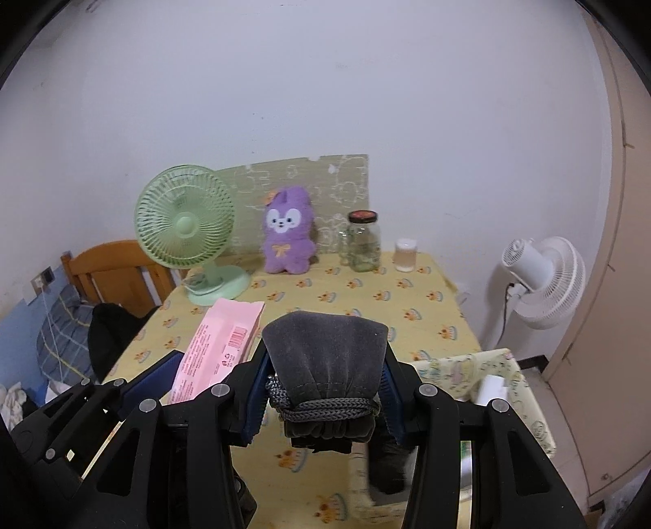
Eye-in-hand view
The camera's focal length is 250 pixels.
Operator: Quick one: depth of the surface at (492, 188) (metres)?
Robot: Looks like 0.582 metres.
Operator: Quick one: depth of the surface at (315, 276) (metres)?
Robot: Looks like 0.626 metres.
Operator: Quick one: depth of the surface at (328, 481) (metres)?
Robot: Looks like 0.219 metres.
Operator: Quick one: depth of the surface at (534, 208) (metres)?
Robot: Looks like 0.583 metres.
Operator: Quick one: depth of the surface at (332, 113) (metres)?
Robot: Looks like 0.534 metres.
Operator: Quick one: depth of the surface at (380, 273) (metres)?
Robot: Looks like 0.612 metres.
